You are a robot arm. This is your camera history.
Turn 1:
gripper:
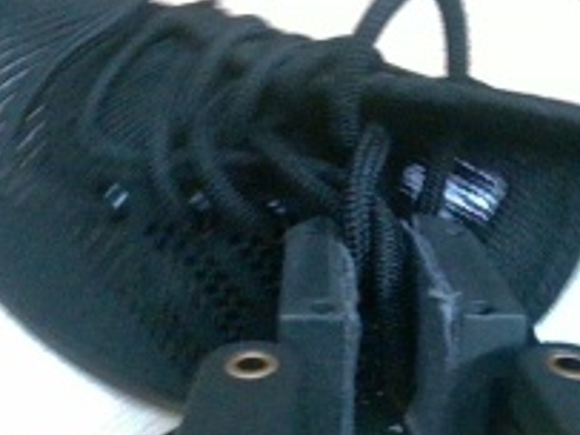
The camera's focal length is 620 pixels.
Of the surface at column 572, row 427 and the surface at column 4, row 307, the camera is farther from the surface at column 4, row 307.
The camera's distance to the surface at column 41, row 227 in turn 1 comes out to 166 mm.
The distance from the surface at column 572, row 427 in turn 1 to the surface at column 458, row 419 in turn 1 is 21 mm.
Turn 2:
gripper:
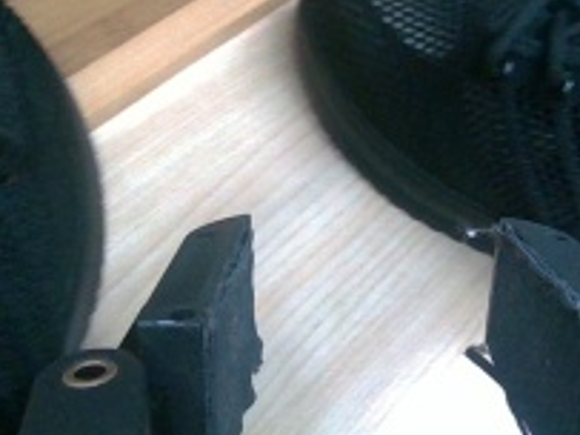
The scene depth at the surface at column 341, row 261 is 240 mm.
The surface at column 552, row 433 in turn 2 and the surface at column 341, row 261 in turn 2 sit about 160 mm from each other.
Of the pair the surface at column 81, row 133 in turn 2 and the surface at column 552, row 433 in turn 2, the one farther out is the surface at column 81, row 133 in turn 2.
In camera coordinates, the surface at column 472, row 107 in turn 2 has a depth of 206 mm.
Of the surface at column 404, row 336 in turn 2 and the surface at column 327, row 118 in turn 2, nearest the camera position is the surface at column 404, row 336 in turn 2.
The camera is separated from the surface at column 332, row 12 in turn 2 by 238 mm.
